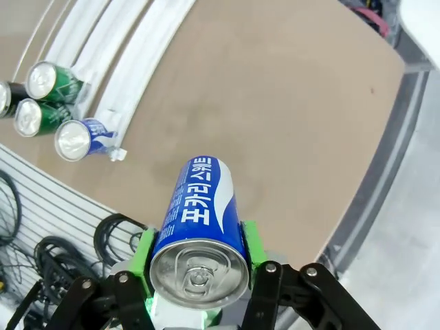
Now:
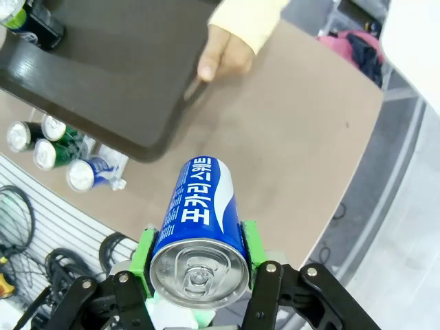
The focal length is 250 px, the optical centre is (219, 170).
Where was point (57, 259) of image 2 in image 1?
[47, 249]
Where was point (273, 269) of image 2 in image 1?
on the gripper
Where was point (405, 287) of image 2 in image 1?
[411, 267]
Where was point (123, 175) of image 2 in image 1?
[123, 143]
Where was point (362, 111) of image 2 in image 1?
[384, 77]
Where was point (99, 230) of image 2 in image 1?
[93, 213]
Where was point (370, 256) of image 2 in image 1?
[372, 235]
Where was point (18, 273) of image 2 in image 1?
[6, 267]
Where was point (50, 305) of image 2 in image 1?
[43, 301]
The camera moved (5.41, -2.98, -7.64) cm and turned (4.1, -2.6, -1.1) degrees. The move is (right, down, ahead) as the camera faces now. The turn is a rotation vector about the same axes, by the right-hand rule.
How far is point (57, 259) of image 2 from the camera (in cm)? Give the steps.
Same point in image 1: (47, 249)
Lens distortion: too large to triangulate
Depth ≈ 64.5 cm
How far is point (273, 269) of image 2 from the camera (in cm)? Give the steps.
Same point in image 1: it moves with the camera, so can't triangulate
Depth ≈ 9.8 cm
